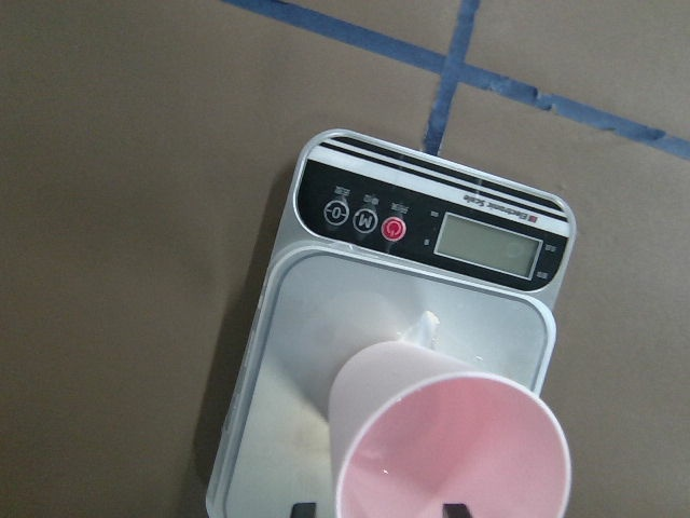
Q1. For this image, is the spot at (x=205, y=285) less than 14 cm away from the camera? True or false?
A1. false

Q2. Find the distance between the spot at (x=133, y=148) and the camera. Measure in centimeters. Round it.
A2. about 24 cm

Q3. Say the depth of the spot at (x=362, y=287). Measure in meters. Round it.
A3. about 0.23 m

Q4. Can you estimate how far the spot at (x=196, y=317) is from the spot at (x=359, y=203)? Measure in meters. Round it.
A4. about 0.10 m

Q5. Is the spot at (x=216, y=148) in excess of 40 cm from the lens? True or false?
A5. false

